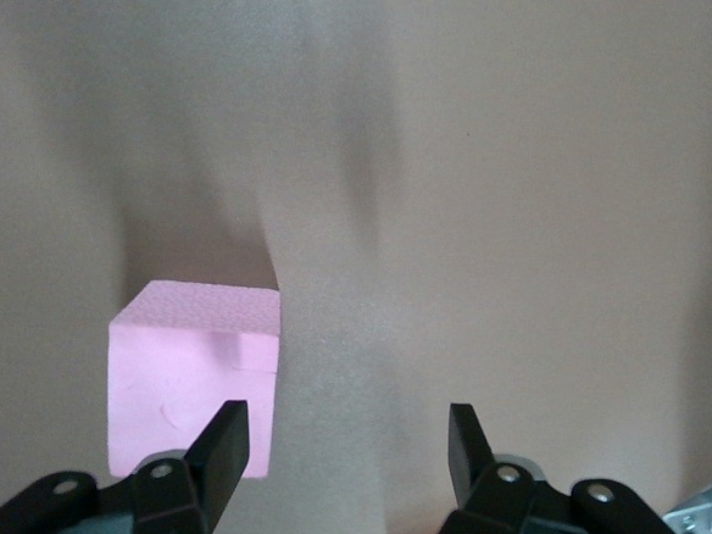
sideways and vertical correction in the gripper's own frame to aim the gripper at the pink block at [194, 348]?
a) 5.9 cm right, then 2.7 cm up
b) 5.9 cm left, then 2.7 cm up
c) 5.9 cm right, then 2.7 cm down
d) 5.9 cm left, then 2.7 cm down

b

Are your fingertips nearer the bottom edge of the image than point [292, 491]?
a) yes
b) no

b

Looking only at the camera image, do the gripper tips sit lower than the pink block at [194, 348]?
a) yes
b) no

a

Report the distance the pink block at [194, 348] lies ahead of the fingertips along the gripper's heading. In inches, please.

0.6 in.

